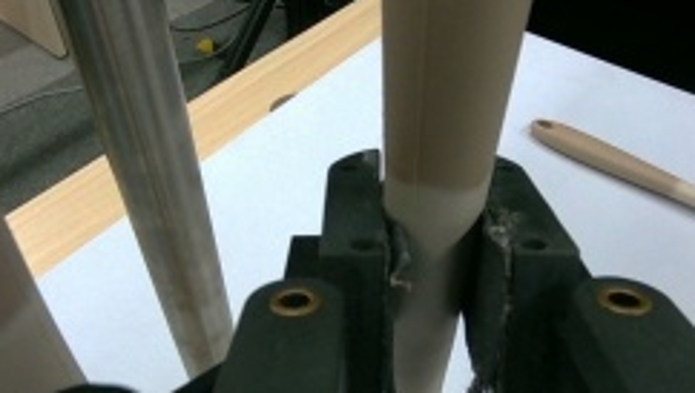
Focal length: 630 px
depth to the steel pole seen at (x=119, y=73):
4.5 in
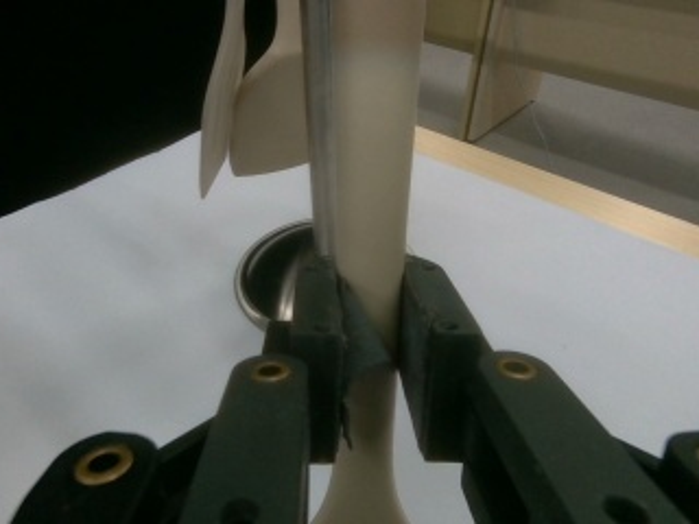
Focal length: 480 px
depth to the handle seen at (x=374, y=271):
3.7 in
